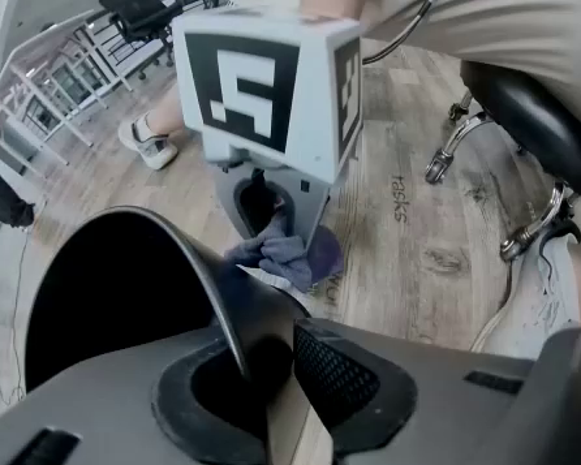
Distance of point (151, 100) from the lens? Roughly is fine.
Roughly 83 cm.
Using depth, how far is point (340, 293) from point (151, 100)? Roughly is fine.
Roughly 132 cm.
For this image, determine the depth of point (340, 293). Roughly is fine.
Roughly 29 cm.
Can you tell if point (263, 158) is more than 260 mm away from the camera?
No.
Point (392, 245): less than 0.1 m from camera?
No.
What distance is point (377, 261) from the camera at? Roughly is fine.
Roughly 30 cm.
